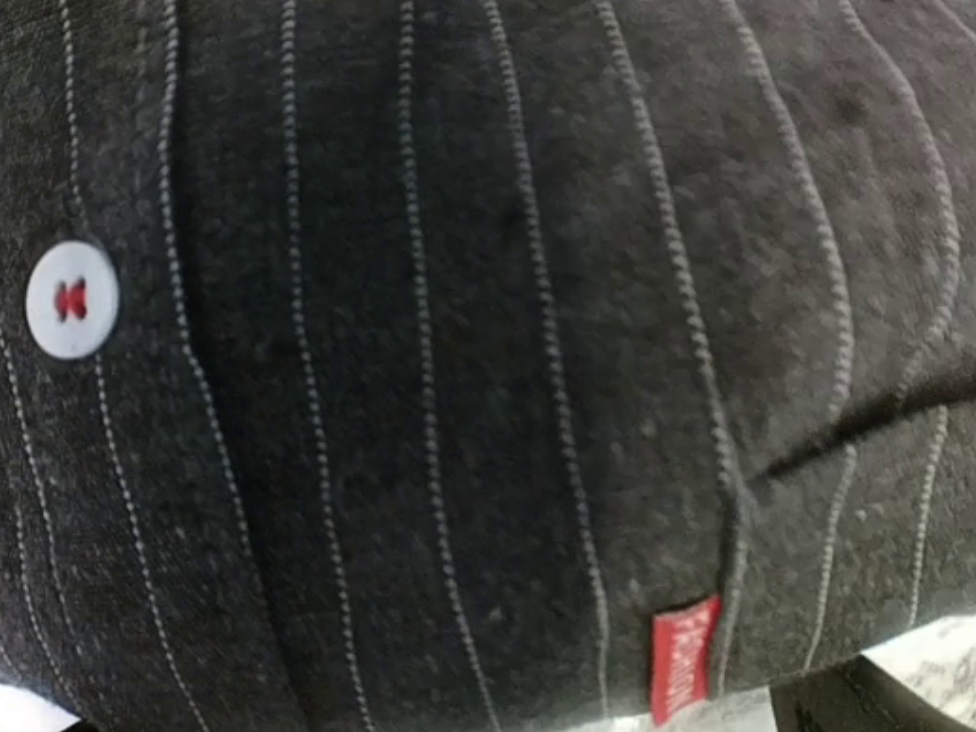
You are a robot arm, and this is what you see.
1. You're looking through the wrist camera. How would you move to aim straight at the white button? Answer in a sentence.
Relative to where the gripper currently aims, the white button lies 43 mm left and 69 mm up.
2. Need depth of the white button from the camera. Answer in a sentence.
The estimated depth of the white button from the camera is 52 mm.
